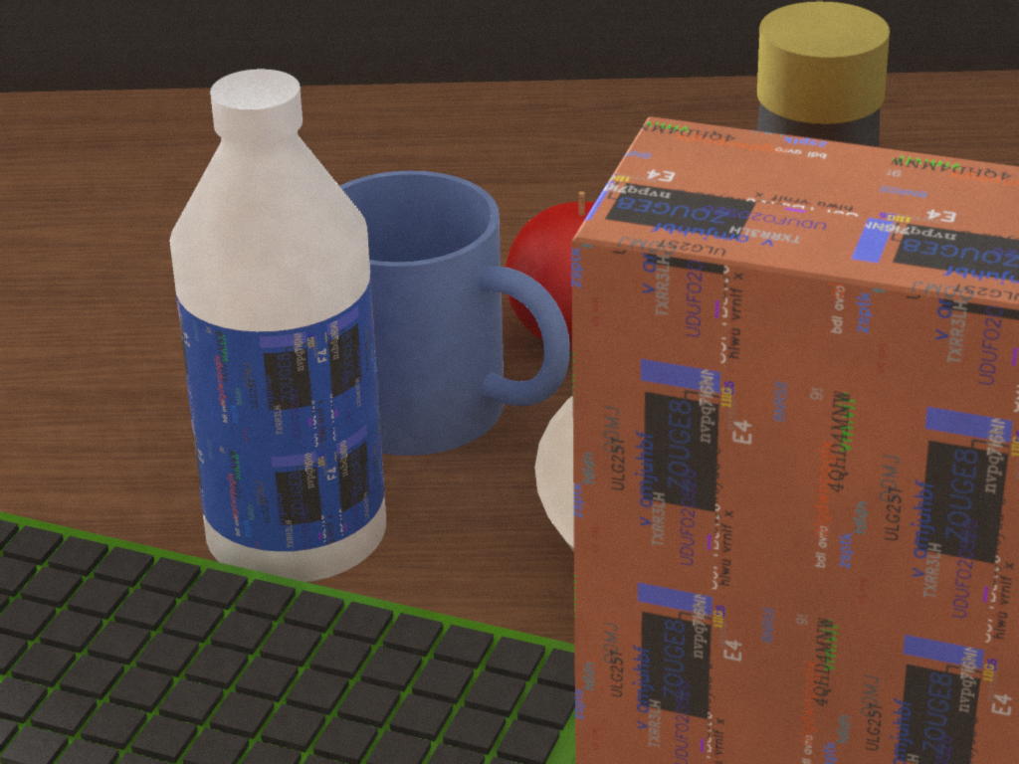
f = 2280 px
Measured point to point, the mug at column 445, row 311 and the spot at pixel column 116, row 635 are 18.0 centimeters apart.
Measured point to point, the spot at pixel column 94, row 557 and the bottle at column 279, row 344 are 11.5 centimeters apart.
Measured point to point, the spot at pixel column 181, row 12 and the spot at pixel column 490, row 209 are 38.6 centimeters apart.
Measured point to point, the spot at pixel column 696, row 485 and the spot at pixel column 256, row 419 are 34.7 centimeters apart.
The bottle at column 279, row 344 has a depth from the camera of 78.5 centimeters.
From the viewpoint of this photo, the mug at column 445, row 311 is 87.5 centimeters away.
Comparing the spot at pixel column 992, row 133 and the spot at pixel column 256, row 419, the more distant object is the spot at pixel column 992, row 133.
The depth of the spot at pixel column 94, row 557 is 83.1 centimeters.
